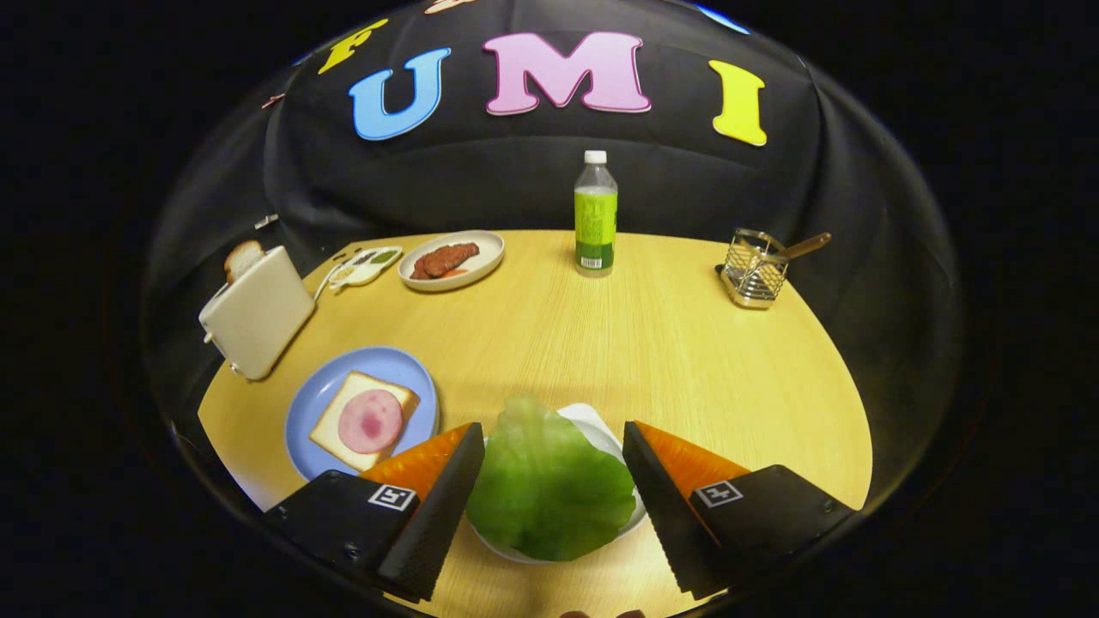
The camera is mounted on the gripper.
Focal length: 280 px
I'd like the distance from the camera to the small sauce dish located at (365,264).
499 mm
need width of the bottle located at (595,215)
58 mm
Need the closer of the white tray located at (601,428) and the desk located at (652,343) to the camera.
the white tray
